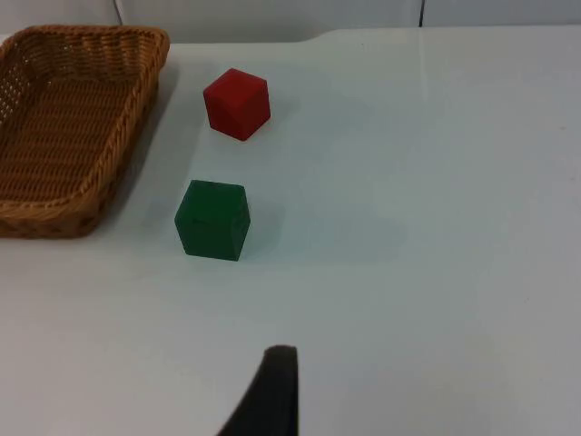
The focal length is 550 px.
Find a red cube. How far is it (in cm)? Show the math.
Location: (237, 99)
Edges: (211, 127), (264, 79)
Size in pixels = sqrt((264 - 211)^2 + (127 - 79)^2) = 72 px
True size: about 7.8 cm
Depth = focal length * true size / size in pixels = 550 * 7.8 / 72 = 59.6 cm
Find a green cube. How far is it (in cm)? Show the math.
Location: (212, 217)
Edges: (207, 256), (217, 183)
Size in pixels = sqrt((217 - 207)^2 + (256 - 183)^2) = 74 px
True size: about 6.5 cm
Depth = focal length * true size / size in pixels = 550 * 6.5 / 74 = 48.3 cm
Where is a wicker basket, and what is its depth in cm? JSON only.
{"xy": [79, 84], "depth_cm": 67.0}
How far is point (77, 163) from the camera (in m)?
0.577
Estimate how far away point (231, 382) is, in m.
0.418
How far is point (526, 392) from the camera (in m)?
0.398
